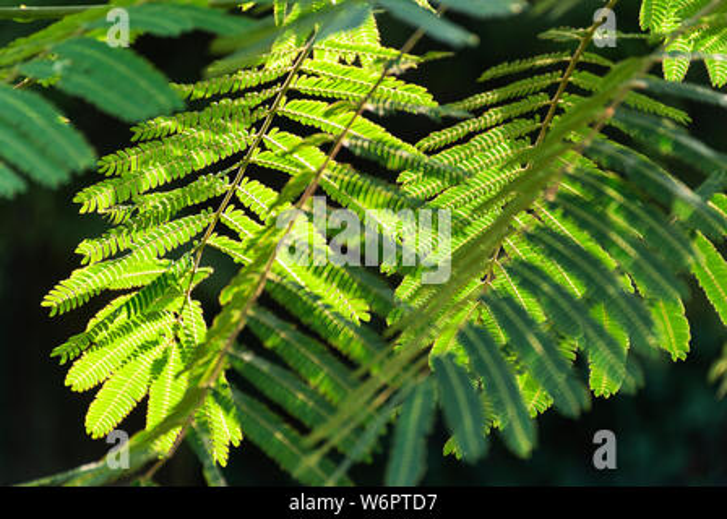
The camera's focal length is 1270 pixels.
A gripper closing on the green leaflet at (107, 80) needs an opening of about 3.6 centimeters.
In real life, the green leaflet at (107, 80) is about 9.0 centimeters long.
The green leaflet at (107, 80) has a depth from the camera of 73.5 centimeters.
